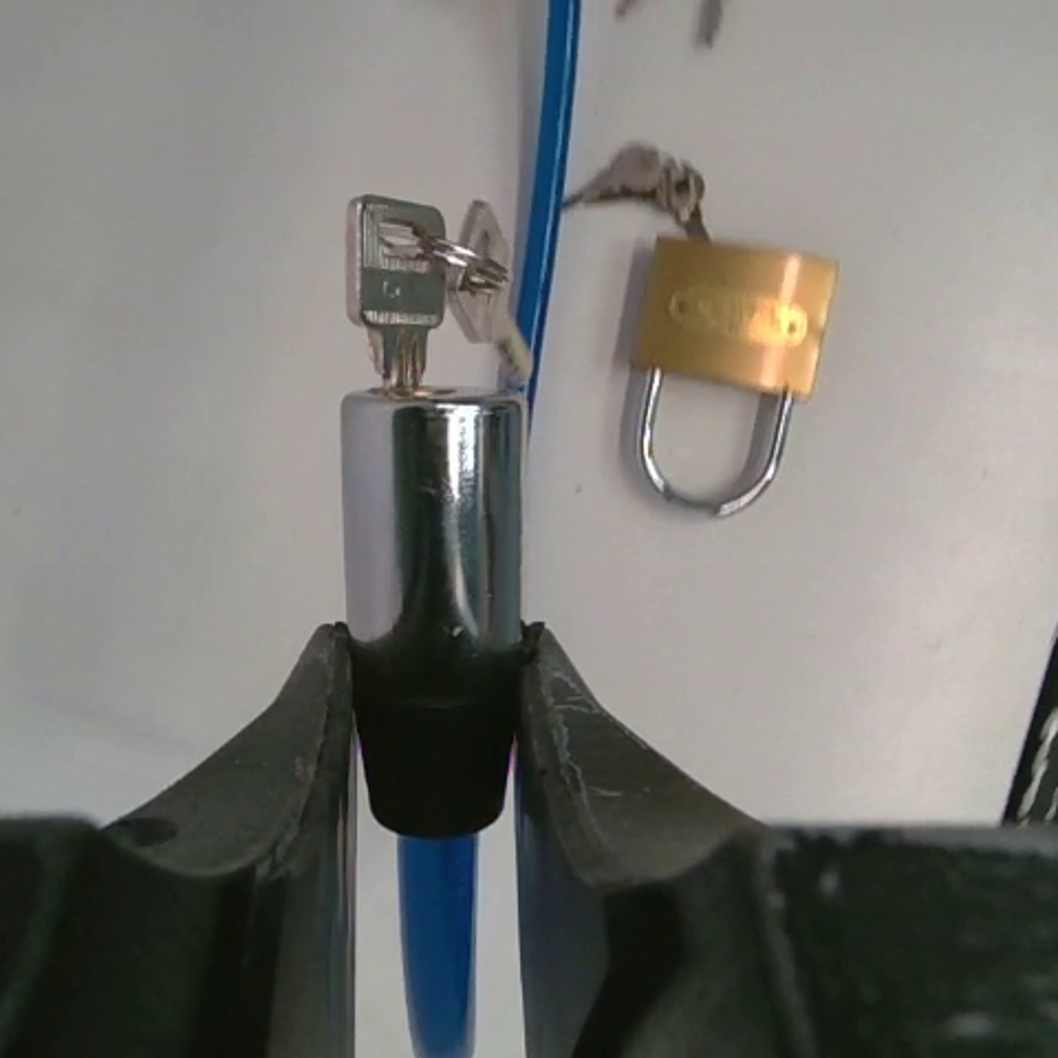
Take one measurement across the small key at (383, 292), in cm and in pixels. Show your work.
True size ≈ 1.3 cm
Edges: (347, 292), (446, 292)
Apparent size = 446 - 347 = 99 px
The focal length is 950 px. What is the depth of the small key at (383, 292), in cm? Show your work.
Distance from the camera = focal length × true size / apparent size = 950 × 1.3 / 99 = 12.5 cm
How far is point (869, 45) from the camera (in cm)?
35.5
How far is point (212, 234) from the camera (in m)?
0.394
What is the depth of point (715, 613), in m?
0.361
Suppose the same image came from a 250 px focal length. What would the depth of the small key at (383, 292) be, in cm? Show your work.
Distance from the camera = focal length × true size / apparent size = 250 × 1.3 / 99 = 3.3 cm
